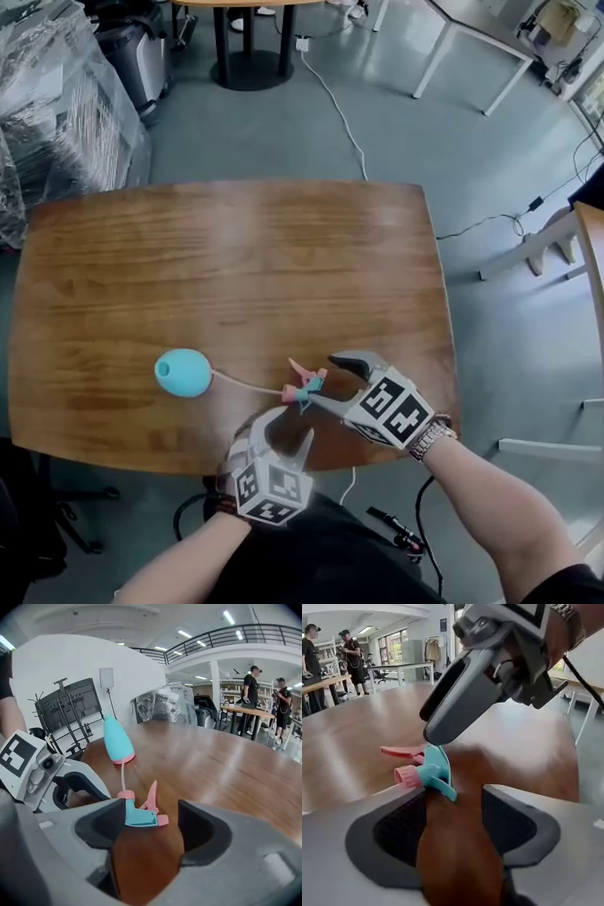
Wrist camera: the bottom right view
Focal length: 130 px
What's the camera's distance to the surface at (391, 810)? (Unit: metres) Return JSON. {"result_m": 0.078}
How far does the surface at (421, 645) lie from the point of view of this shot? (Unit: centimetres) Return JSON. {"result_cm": 377.2}
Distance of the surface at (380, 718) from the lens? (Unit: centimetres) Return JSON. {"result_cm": 27.2}
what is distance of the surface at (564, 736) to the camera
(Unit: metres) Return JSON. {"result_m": 0.202}
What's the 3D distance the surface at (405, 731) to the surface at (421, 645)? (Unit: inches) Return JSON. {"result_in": 211.5}
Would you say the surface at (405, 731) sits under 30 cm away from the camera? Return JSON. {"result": true}
